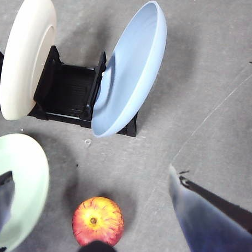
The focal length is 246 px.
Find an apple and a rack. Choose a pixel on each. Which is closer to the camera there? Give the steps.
Apple: at (97, 221), depth ~ 32.5 cm
Rack: at (70, 95), depth ~ 46.3 cm
Comparison: 32.5 < 46.3
Answer: apple
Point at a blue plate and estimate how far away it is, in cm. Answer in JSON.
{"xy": [130, 70], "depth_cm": 37.8}
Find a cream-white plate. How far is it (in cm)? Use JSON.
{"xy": [26, 57], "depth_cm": 30.1}
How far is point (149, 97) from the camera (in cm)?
43.8
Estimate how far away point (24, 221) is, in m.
0.375
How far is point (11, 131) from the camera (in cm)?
46.5
